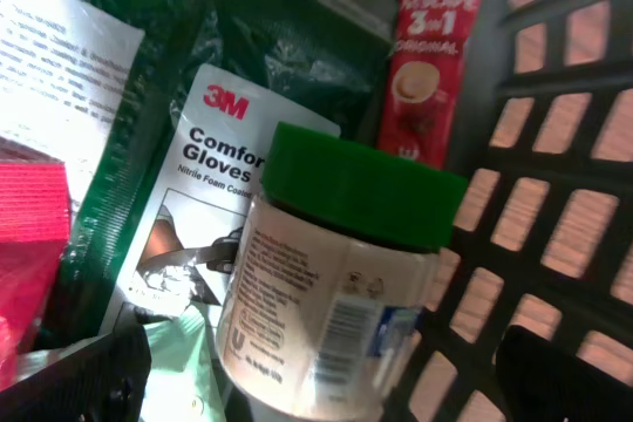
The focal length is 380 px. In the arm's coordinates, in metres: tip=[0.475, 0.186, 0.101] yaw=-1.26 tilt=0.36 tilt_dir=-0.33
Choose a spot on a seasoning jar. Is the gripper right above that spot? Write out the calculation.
Seasoning jar: pixel (349, 223)
Spot straight below the gripper: (309, 327)
Error right in the picture: about 0.011 m
Error up in the picture: about 0.029 m
Picture right, in the arm's axes = (cos(yaw), sin(yaw)) = (cos(-1.26), sin(-1.26)) = (0.306, -0.952)
Picture up, in the arm's axes = (-sin(yaw), cos(yaw)) = (0.952, 0.306)
Move = error right * picture right + error up * picture up = 0.011 * (0.306, -0.952) + 0.029 * (0.952, 0.306) = (0.031, -0.002) m
Target = tip + move = (0.475, 0.186) + (0.031, -0.002) = (0.506, 0.184) m
Distance to move = sqrt(0.031^2 + (-0.002)^2) = 0.031 m
Lined up (within 0.02 m)? 0.031 >= 0.02, so no
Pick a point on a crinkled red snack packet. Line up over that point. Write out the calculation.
Crinkled red snack packet: pixel (436, 21)
Spot straight below the gripper: (309, 327)
Error right in the picture: about 0.061 m
Error up in the picture: about 0.098 m
Picture right, in the arm's axes = (cos(yaw), sin(yaw)) = (cos(-1.26), sin(-1.26)) = (0.306, -0.952)
Picture up, in the arm's axes = (-sin(yaw), cos(yaw)) = (0.952, 0.306)
Move = error right * picture right + error up * picture up = 0.061 * (0.306, -0.952) + 0.098 * (0.952, 0.306) = (0.112, -0.028) m
Target = tip + move = (0.475, 0.186) + (0.112, -0.028) = (0.587, 0.158) m
Distance to move = sqrt(0.112^2 + (-0.028)^2) = 0.115 m
Lined up already (within 0.02 m)? 0.115 >= 0.02, so no
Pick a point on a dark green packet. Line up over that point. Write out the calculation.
Dark green packet: pixel (283, 42)
Spot straight below the gripper: (309, 327)
Error right in the picture: about 0.001 m
Error up in the picture: about 0.088 m
Picture right, in the arm's axes = (cos(yaw), sin(yaw)) = (cos(-1.26), sin(-1.26)) = (0.306, -0.952)
Picture up, in the arm's axes = (-sin(yaw), cos(yaw)) = (0.952, 0.306)
Move = error right * picture right + error up * picture up = 0.001 * (0.306, -0.952) + 0.088 * (0.952, 0.306) = (0.084, 0.026) m
Target = tip + move = (0.475, 0.186) + (0.084, 0.026) = (0.559, 0.212) m
Distance to move = sqrt(0.084^2 + 0.026^2) = 0.088 m
Lined up already (within 0.02 m)? 0.088 >= 0.02, so no
